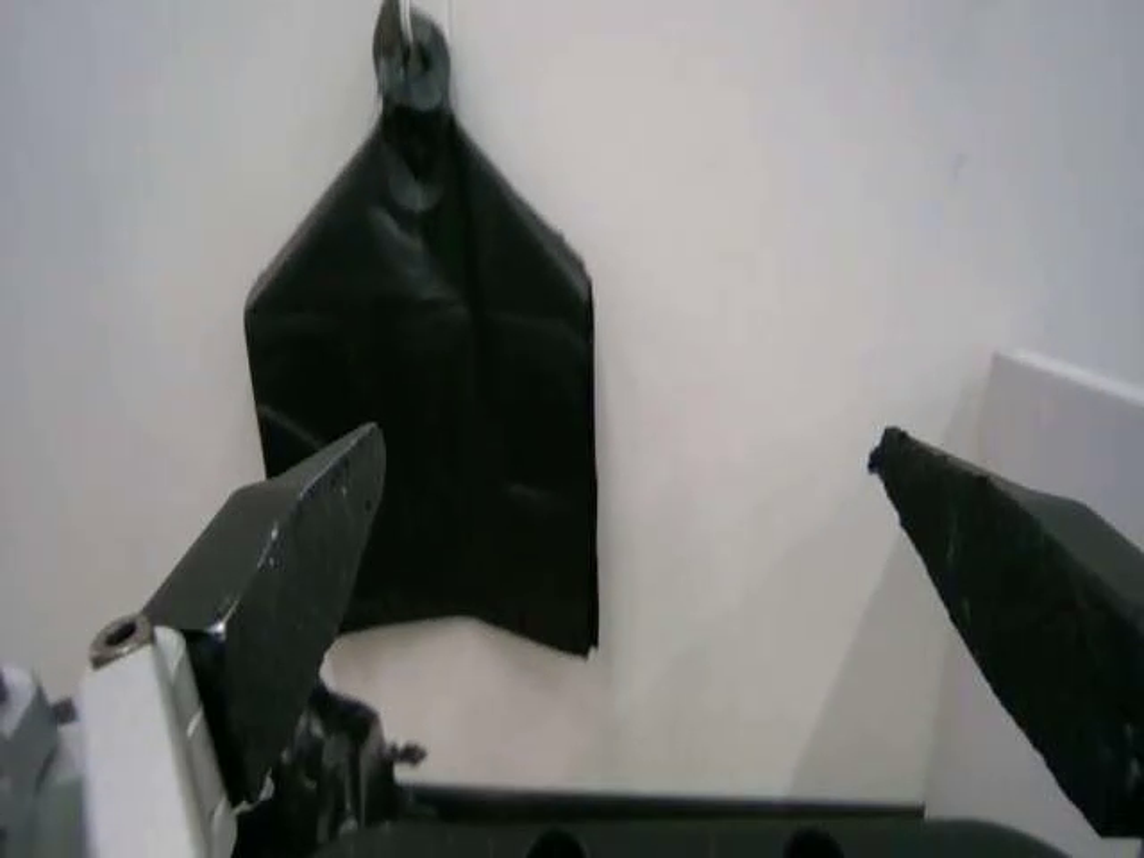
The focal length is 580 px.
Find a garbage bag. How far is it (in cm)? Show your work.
Position in the image: (422, 311)
Edge pixels: (247, 339), (592, 332)
Size in the image = sqrt((592 - 247)^2 + (339 - 332)^2) = 345 px
True size: about 29.7 cm
Distance = focal length * true size / size in the image = 580 * 29.7 / 345 = 49.9 cm
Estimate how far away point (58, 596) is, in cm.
61.4
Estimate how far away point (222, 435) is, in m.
0.566
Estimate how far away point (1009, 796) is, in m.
0.480
